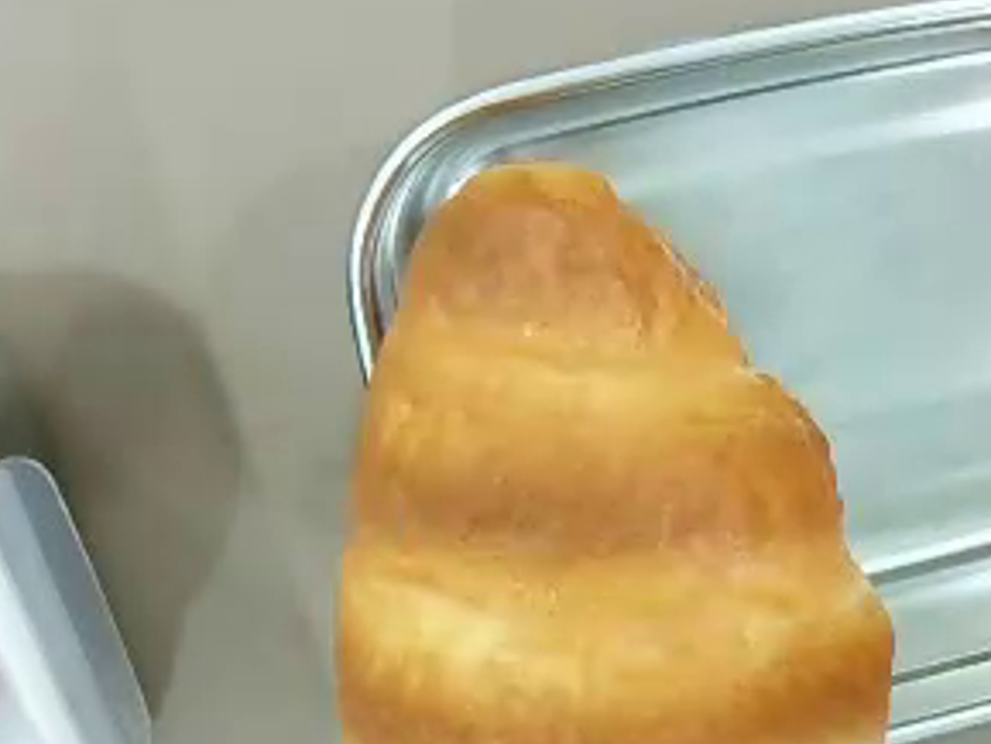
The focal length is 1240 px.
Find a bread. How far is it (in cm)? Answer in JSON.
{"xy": [612, 632], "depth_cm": 10.2}
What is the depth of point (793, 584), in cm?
10.8
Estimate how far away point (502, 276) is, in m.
0.108
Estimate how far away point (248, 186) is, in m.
0.229
